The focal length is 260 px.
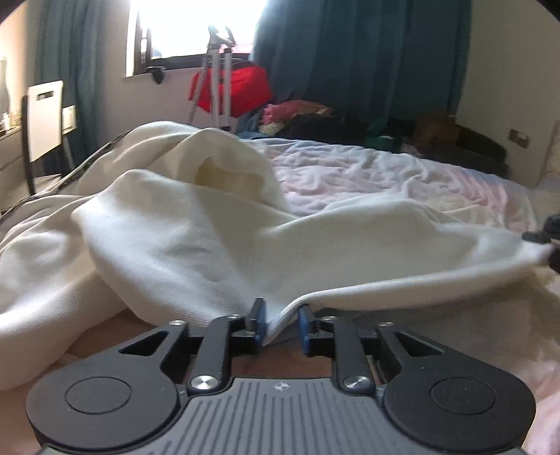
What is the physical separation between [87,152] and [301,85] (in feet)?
4.850

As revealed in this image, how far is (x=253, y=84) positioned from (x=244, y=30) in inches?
21.69

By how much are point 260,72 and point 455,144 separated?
1320mm

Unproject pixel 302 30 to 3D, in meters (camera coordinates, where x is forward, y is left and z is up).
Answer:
(1.118, -0.121, 1.213)

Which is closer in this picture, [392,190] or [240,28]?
[392,190]

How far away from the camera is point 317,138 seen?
104.0 centimetres

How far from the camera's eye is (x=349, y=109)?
1453 mm

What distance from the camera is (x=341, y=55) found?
1239 mm

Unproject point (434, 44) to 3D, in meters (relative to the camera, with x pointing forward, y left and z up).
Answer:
(1.176, -1.080, 1.388)

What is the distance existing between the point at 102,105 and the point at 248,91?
3.445ft

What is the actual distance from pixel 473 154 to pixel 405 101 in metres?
0.679

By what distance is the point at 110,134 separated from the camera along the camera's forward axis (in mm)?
1356

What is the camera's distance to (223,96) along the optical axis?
107.6 cm

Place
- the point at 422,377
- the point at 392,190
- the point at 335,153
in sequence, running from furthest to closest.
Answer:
the point at 335,153 > the point at 392,190 > the point at 422,377

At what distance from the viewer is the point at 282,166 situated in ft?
1.641

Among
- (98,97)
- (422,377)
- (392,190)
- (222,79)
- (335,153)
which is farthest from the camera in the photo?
(98,97)

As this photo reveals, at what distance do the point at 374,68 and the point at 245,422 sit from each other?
5.853ft

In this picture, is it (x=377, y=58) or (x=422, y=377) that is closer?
(x=422, y=377)

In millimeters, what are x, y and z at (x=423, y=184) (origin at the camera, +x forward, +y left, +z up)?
(514, -321, 130)

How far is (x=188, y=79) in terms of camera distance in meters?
1.281

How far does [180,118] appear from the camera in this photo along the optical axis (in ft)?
4.610

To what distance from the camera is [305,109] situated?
124.0 centimetres

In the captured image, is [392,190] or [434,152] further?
[434,152]
